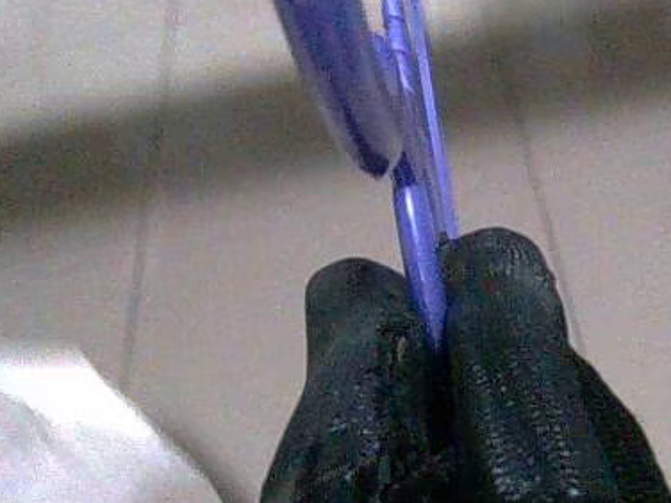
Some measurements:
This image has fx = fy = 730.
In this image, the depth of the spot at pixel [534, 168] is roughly 37 in.
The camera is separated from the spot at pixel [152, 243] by 41 in.
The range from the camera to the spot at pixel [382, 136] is 3 in.
